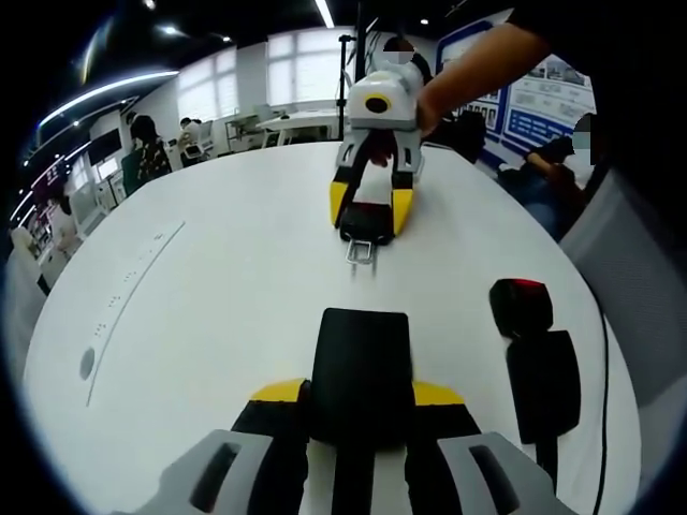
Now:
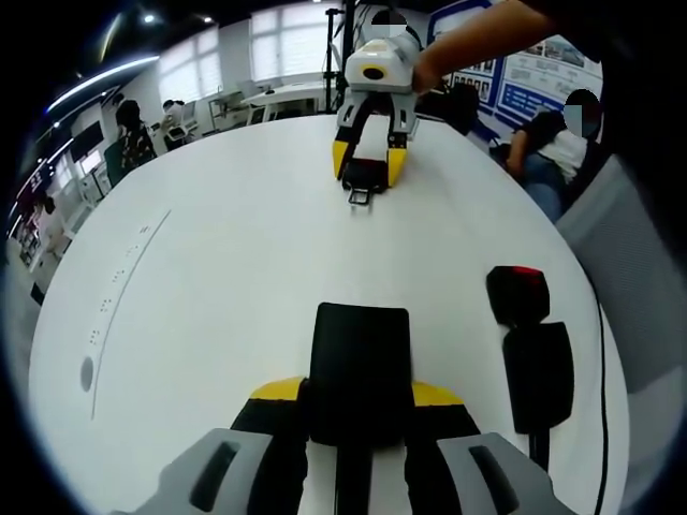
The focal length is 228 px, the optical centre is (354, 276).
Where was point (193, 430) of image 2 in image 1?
[189, 426]
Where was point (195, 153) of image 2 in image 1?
[209, 172]
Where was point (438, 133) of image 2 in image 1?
[446, 161]
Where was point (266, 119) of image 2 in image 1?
[281, 144]
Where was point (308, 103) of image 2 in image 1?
[322, 130]
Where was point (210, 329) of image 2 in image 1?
[218, 331]
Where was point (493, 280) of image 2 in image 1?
[495, 293]
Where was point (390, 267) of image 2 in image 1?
[395, 282]
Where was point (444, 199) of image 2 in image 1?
[450, 220]
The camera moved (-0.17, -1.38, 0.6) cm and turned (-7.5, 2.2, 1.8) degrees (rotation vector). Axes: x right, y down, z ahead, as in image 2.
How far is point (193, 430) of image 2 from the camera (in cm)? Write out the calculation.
Same point in image 1: (189, 426)
Lens distortion: too large to triangulate
Depth by eye ≈ 9.5 cm
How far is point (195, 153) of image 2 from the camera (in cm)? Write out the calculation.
Same point in image 1: (209, 172)
Lens distortion: too large to triangulate
Depth by eye ≈ 40.8 cm
